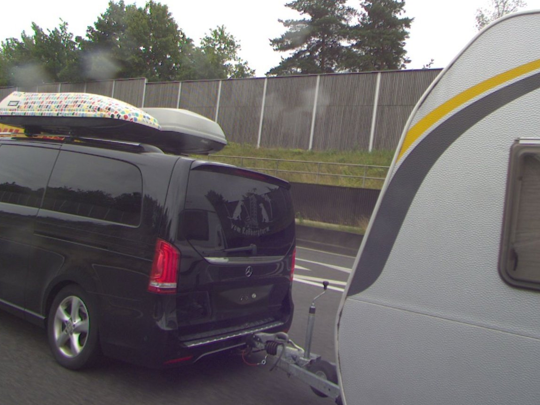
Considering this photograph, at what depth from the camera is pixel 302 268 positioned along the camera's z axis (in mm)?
2710

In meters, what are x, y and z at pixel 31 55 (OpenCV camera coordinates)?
(-22.64, -13.52, 46.73)

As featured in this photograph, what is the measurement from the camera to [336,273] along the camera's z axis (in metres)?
3.09

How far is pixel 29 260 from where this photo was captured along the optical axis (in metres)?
4.14

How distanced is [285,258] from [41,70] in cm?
5010

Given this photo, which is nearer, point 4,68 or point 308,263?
point 308,263

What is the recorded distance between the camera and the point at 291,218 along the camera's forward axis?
2.75 meters

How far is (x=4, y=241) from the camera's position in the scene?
4509 millimetres

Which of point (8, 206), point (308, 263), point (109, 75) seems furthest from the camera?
point (109, 75)

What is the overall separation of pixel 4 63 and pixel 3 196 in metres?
55.3

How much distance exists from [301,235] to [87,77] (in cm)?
4355

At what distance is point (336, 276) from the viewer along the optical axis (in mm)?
3058

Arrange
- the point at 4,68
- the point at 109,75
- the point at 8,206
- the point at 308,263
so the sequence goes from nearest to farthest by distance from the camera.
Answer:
the point at 308,263
the point at 8,206
the point at 109,75
the point at 4,68

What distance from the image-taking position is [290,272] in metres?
2.79

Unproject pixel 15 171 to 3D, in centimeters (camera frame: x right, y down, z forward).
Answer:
(-252, -30, 488)

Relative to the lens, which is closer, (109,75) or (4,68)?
(109,75)

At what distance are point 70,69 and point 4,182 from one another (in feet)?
132

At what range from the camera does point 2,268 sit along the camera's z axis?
4503 mm

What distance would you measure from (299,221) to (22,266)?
280cm

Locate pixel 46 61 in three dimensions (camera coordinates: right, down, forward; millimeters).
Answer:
(-21864, -13432, 48116)

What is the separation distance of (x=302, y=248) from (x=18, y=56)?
187 ft

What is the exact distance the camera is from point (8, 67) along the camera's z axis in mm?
52782
